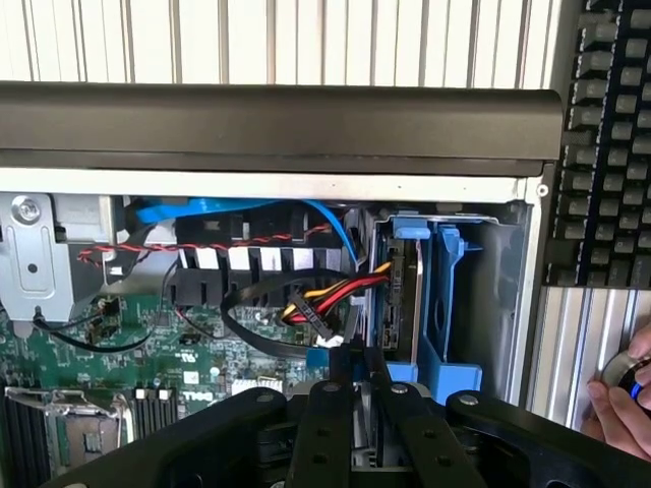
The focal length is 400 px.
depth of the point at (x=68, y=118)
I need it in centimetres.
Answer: Roughly 17.2 cm.
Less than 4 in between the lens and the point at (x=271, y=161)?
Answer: No
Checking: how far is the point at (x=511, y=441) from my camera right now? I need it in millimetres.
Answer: 88 mm or so.
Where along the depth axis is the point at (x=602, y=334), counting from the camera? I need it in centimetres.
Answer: Roughly 36.8 cm.
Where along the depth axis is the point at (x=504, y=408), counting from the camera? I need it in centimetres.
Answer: The camera is 9.7 cm from the point at (x=504, y=408).
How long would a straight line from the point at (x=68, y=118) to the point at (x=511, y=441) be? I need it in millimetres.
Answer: ~200 mm
